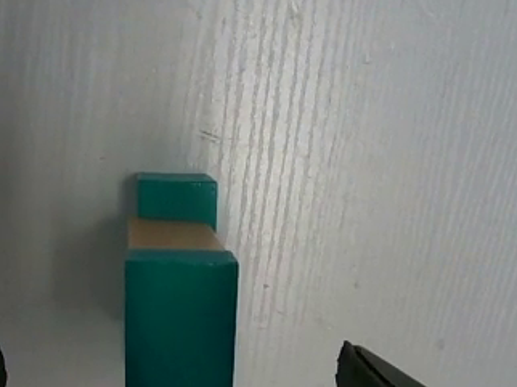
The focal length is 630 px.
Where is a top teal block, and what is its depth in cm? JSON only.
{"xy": [166, 196], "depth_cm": 19.6}
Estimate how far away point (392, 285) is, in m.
0.237
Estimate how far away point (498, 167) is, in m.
0.229
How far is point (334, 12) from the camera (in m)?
0.208
